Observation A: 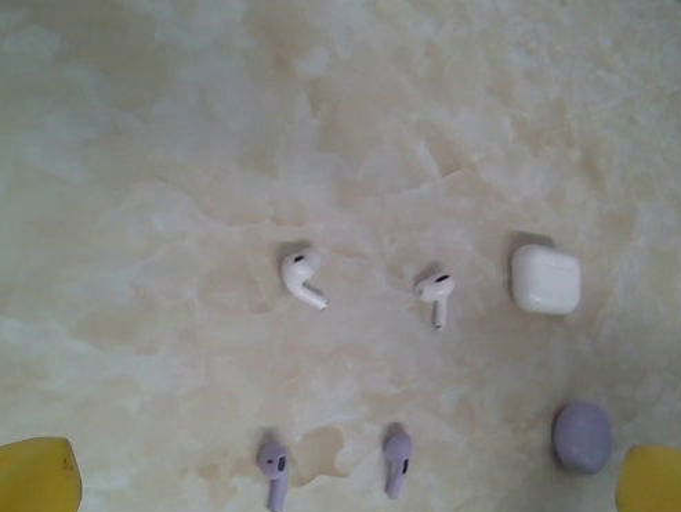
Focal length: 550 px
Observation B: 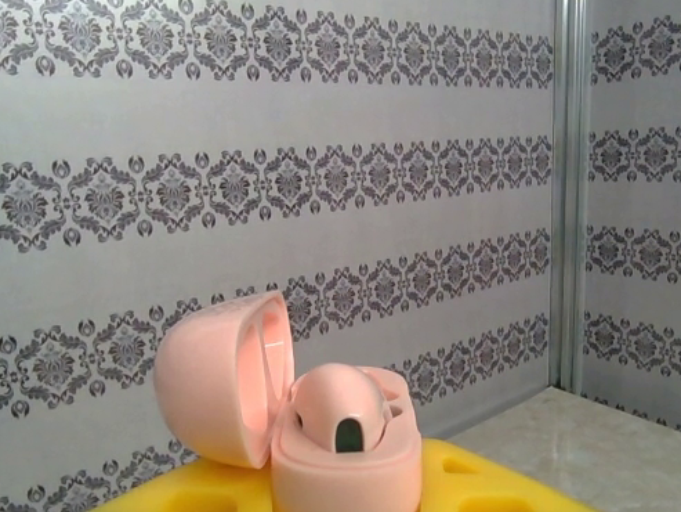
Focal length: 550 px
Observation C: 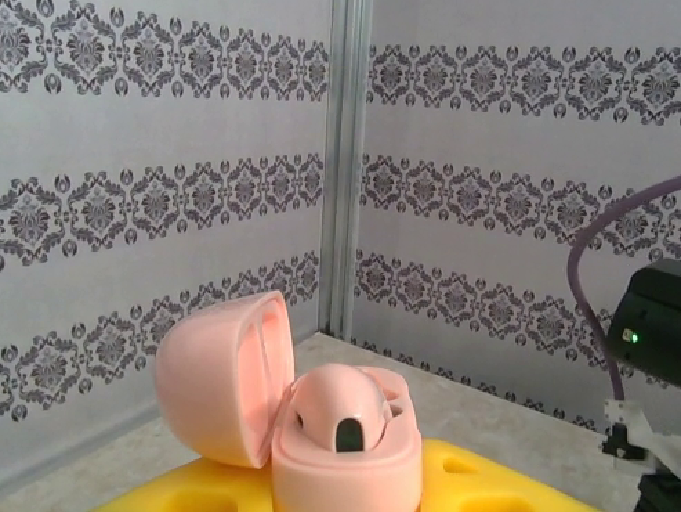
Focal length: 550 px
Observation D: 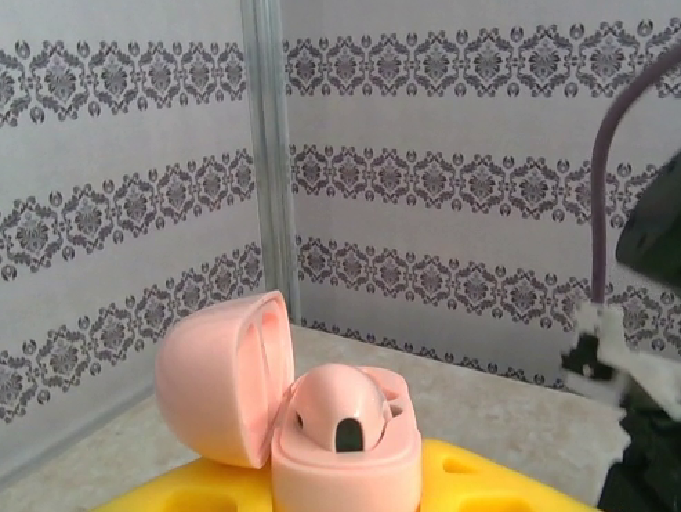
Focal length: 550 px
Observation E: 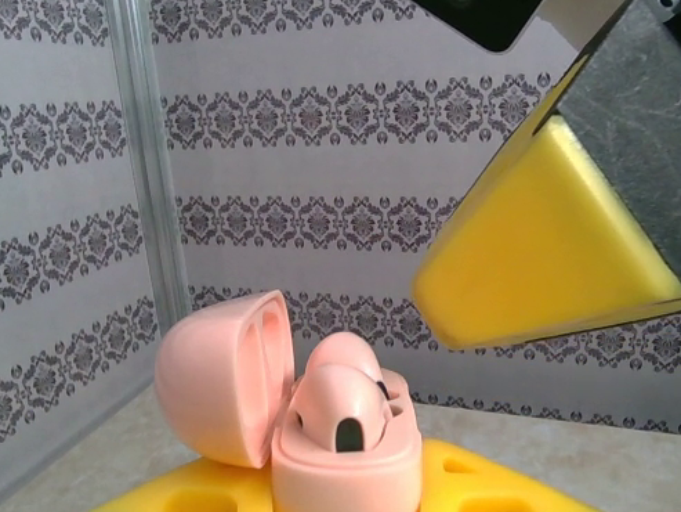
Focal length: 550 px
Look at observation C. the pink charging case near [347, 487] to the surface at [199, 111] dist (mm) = 533
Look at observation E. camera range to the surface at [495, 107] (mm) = 596
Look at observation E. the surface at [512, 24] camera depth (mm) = 142
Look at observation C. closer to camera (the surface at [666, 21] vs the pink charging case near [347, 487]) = pink charging case near [347, 487]
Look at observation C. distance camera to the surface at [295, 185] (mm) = 688
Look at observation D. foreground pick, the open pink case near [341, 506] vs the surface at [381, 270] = open pink case near [341, 506]
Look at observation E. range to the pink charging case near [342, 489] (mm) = 63
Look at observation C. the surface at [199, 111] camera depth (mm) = 547
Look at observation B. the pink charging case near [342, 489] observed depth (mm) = 63
